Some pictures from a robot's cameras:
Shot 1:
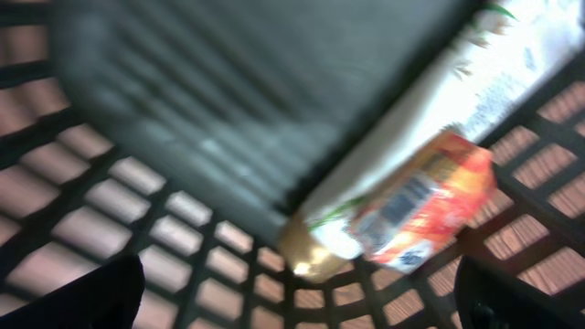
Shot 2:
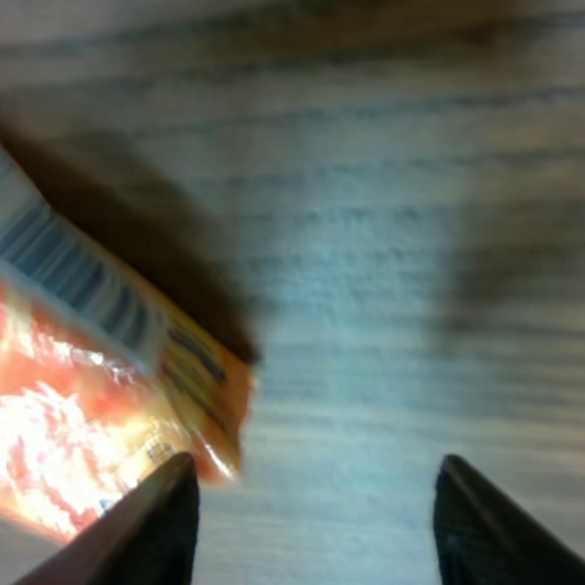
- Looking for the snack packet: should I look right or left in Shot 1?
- Right
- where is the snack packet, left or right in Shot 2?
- Left
